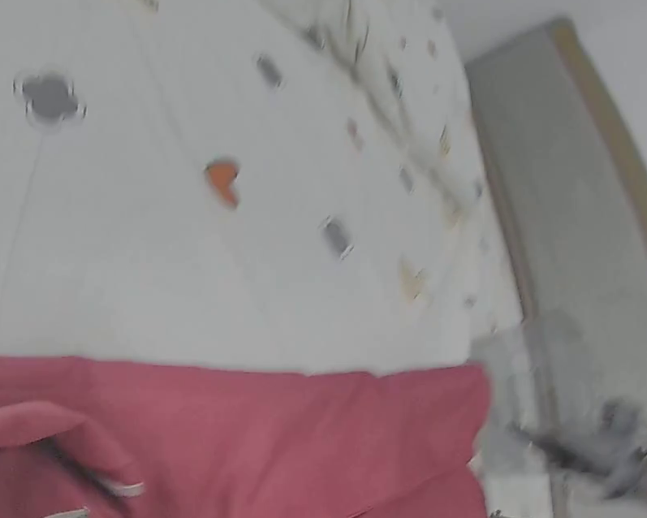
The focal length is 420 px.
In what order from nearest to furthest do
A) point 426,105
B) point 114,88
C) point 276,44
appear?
point 114,88, point 276,44, point 426,105

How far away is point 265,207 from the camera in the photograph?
36.0 centimetres

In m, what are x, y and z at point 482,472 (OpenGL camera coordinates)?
(0.244, -0.310, -0.563)

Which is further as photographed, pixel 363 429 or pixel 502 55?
pixel 502 55

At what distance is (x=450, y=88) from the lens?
86.3 centimetres

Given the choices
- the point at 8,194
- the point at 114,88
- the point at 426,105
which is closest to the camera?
the point at 8,194

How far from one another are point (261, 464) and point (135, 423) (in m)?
0.088

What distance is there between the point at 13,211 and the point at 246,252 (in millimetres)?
170

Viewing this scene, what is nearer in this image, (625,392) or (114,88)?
(114,88)

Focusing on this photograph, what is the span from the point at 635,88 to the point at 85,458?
1.565 meters

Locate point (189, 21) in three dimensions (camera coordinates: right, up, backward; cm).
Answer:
(-12.1, 22.9, -36.5)

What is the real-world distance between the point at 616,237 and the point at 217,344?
1.037 metres

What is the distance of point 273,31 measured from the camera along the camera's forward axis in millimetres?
487

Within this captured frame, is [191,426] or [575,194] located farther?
[575,194]

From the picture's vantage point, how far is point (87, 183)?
23.3 cm

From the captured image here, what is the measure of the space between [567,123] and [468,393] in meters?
0.992

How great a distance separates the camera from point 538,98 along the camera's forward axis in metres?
1.166

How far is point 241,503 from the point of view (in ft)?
0.719

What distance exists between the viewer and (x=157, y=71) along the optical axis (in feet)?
1.023

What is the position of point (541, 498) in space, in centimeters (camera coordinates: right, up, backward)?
(48.6, -50.0, -77.3)

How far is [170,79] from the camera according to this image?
31.9 cm

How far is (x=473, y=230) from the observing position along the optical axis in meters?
0.855

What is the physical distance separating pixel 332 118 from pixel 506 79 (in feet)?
3.294
